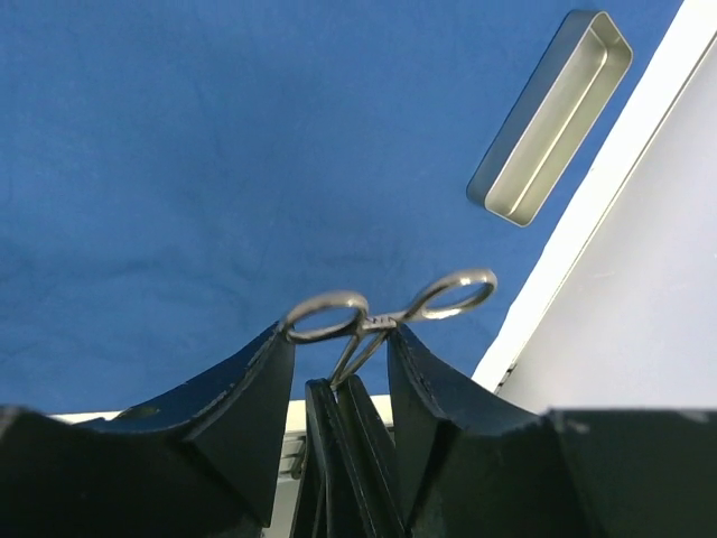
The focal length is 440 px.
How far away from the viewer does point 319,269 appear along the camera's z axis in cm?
41.3

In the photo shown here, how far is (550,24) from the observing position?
402 millimetres

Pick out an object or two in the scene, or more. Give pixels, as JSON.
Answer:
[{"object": "forceps", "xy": [379, 326]}]

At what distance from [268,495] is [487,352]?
0.576 metres

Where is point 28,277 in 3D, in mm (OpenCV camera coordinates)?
(-222, 2, 295)

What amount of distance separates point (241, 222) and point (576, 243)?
47.6 centimetres

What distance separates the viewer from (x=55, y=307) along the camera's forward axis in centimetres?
31.4

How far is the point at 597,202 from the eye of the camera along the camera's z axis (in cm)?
58.4

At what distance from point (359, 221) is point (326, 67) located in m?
0.135

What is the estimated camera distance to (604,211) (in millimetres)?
614

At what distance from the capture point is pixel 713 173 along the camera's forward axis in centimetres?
57.0

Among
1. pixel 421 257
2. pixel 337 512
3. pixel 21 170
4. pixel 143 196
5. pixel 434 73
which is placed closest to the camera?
pixel 337 512

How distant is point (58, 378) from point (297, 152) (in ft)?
0.847

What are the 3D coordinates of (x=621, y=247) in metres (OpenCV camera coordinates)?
(0.394, -0.040, 0.649)

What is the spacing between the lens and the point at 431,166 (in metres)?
0.418

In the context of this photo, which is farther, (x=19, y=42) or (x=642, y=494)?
(x=19, y=42)

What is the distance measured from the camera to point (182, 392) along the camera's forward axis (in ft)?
0.275
